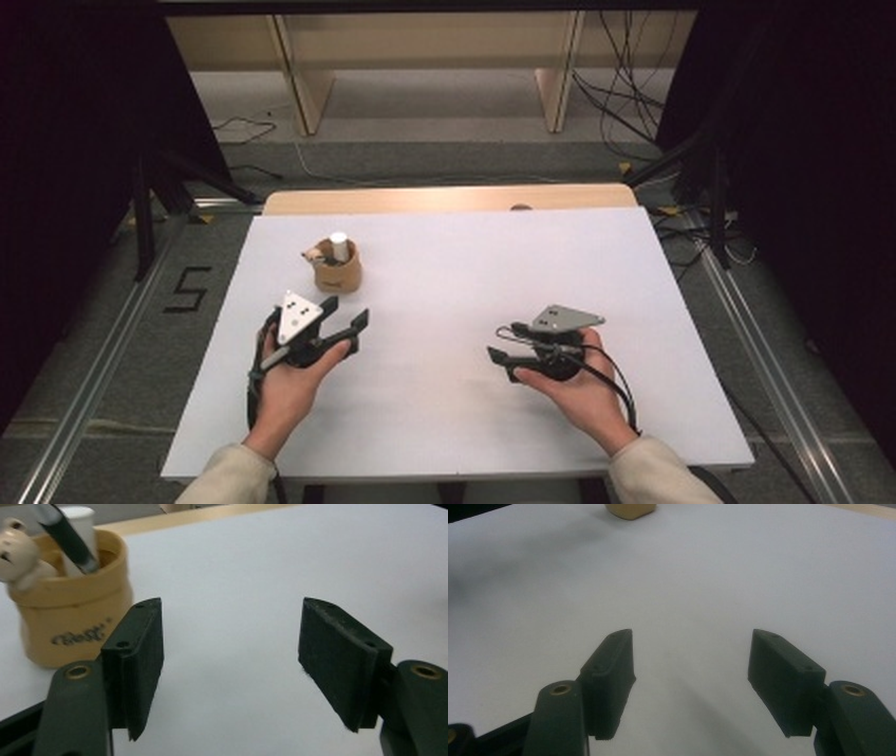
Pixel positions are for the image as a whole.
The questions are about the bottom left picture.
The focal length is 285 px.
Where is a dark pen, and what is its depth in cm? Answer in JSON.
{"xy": [59, 526], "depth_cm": 14.7}
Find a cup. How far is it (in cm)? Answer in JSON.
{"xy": [72, 613], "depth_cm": 17.6}
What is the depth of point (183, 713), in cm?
18.6
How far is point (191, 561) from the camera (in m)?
0.333
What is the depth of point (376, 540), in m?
0.389
